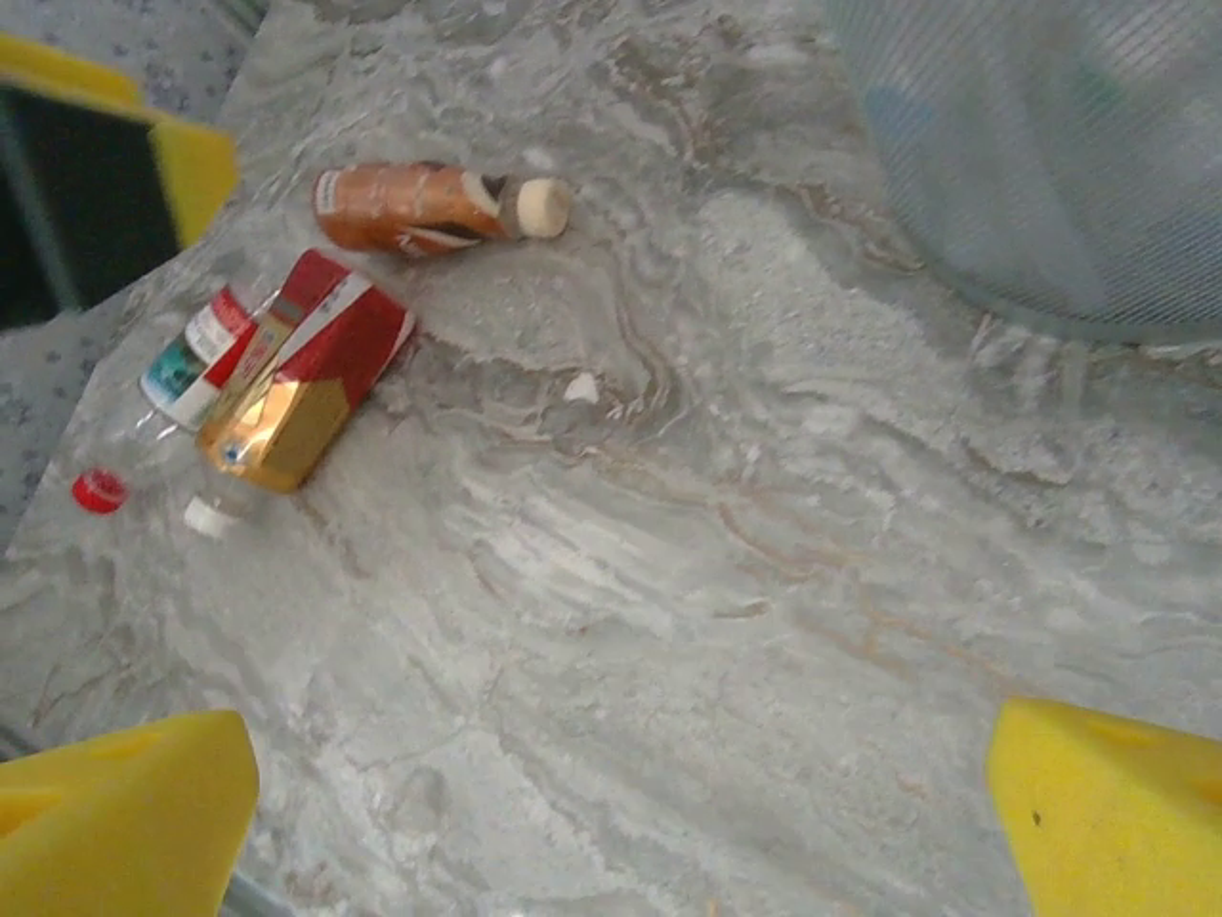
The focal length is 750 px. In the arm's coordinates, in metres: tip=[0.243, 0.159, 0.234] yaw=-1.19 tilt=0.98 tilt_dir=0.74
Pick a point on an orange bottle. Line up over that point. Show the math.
Orange bottle: pixel (417, 209)
Where the gripper would land: (898, 786)
Error right in the image ≈ -0.210 m
Error up in the image ≈ 0.319 m
Image right, in the arm's axes = (cos(yaw), sin(yaw)) = (cos(-1.19), sin(-1.19)) = (0.372, -0.928)
Image up, in the arm's axes = (-sin(yaw), cos(yaw)) = (0.928, 0.372)
Move = error right * image right + error up * image up = -0.210 * (0.372, -0.928) + 0.319 * (0.928, 0.372) = (0.218, 0.314) m
Target = tip + move = (0.243, 0.159) + (0.218, 0.314) = (0.461, 0.473) m
Distance to move = sqrt(0.218^2 + 0.314^2) = 0.382 m
Lined up before the move (within 0.02 m)? 0.382 >= 0.02, so no
